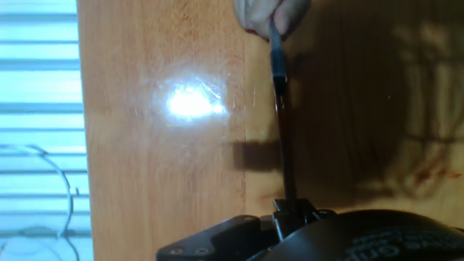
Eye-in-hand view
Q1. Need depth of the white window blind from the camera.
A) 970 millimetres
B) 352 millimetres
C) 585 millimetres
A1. B)

